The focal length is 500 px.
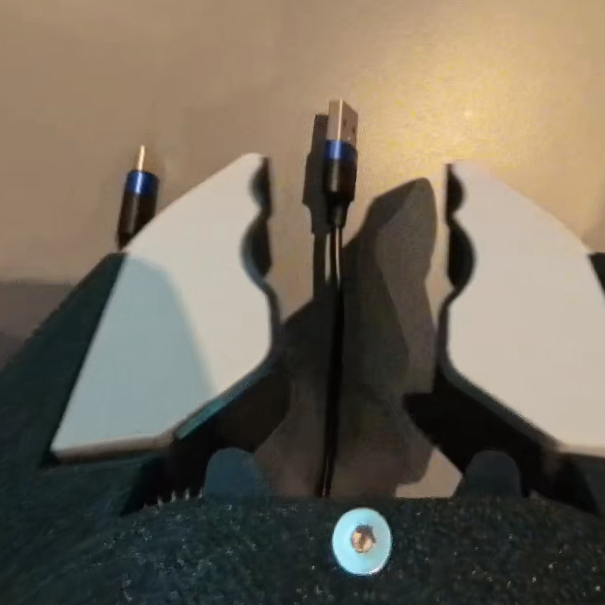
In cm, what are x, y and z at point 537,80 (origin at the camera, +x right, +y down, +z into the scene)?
(7.8, -7.3, 14.4)

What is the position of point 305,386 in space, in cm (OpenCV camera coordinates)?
(0.2, 2.3, 15.7)

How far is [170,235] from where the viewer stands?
0.098 meters

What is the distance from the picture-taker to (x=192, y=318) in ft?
0.272

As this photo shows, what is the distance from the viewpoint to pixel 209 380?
0.074 meters

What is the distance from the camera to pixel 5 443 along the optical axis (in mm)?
70

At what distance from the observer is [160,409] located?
71 mm

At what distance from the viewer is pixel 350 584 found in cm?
5.2

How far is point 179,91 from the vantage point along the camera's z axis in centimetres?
14.1

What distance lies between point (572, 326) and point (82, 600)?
0.223 ft

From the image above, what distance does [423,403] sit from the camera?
0.160 metres

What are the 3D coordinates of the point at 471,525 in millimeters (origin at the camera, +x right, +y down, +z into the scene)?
(17, 21, 53)

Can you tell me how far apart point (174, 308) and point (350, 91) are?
0.312ft

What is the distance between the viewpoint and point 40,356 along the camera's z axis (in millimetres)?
80
